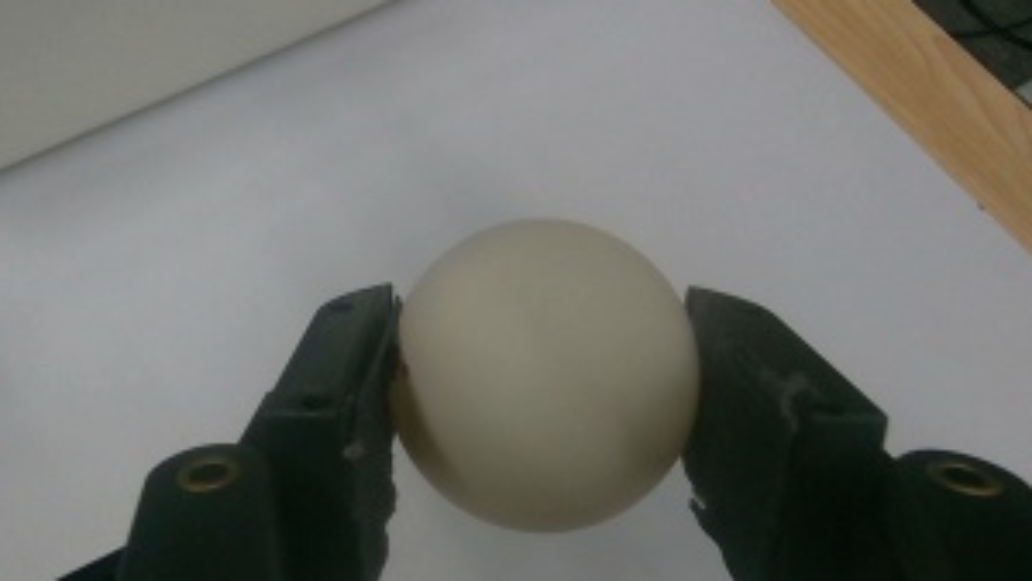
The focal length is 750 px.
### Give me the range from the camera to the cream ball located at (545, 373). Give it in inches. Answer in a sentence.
Looking through the camera, the cream ball located at (545, 373) is about 3.5 inches away.

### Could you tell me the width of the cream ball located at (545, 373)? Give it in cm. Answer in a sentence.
The width of the cream ball located at (545, 373) is 3.6 centimetres.

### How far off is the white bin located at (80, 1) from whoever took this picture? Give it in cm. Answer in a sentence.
The depth of the white bin located at (80, 1) is 23.0 centimetres.

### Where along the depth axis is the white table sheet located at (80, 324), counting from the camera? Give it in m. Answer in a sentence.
Relative to the camera, the white table sheet located at (80, 324) sits at a depth of 0.259 metres.

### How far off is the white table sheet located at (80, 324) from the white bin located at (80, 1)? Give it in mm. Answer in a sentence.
Taking depth into account, the white bin located at (80, 1) and the white table sheet located at (80, 324) are 106 millimetres apart.

